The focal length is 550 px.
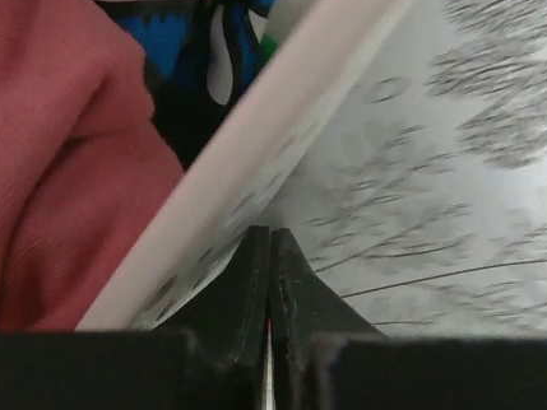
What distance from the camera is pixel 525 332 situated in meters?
0.137

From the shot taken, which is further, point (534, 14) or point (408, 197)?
point (408, 197)

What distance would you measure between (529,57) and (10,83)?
10.5cm

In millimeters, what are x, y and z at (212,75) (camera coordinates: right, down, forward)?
(-14, -29, 123)

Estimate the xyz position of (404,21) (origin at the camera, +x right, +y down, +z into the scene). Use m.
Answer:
(0.030, -0.042, 0.123)

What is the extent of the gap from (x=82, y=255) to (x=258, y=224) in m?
0.058

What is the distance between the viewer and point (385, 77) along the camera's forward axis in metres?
0.129

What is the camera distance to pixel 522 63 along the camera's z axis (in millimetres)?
118

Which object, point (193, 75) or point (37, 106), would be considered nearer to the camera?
point (37, 106)

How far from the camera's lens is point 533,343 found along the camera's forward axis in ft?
0.110

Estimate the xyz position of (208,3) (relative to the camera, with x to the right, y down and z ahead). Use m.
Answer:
(-0.014, -0.044, 0.117)

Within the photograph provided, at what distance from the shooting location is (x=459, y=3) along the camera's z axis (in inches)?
4.66

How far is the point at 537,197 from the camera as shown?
4.96 inches

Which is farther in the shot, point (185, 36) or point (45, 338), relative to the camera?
point (185, 36)

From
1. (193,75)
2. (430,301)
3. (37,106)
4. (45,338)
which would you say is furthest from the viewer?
(430,301)

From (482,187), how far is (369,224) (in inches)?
1.15

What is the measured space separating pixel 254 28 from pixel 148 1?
0.078 feet

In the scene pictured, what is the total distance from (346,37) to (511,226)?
2.78 inches

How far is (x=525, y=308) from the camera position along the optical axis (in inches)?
5.32

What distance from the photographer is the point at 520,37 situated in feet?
0.382

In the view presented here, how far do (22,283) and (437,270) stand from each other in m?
0.096

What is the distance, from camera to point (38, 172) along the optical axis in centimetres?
10.0

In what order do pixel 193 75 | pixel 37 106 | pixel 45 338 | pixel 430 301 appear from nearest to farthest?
pixel 45 338 → pixel 37 106 → pixel 193 75 → pixel 430 301
